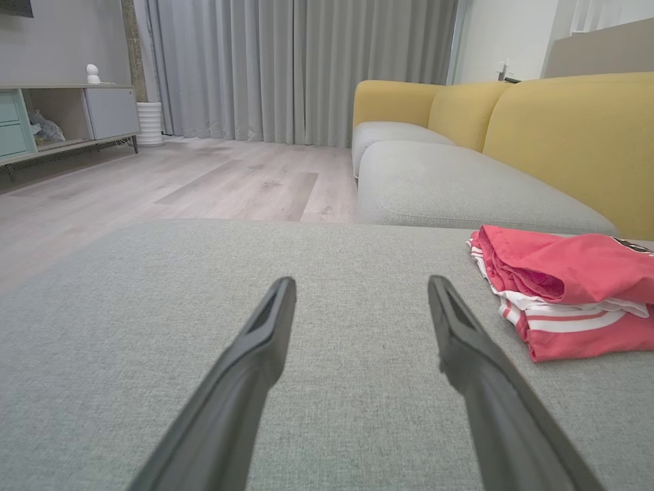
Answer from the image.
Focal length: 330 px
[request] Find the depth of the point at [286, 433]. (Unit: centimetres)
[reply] 18.1
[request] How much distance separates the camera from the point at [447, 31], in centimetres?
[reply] 318.3
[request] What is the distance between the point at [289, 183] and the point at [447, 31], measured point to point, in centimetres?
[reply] 242.8
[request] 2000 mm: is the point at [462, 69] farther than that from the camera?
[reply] Yes
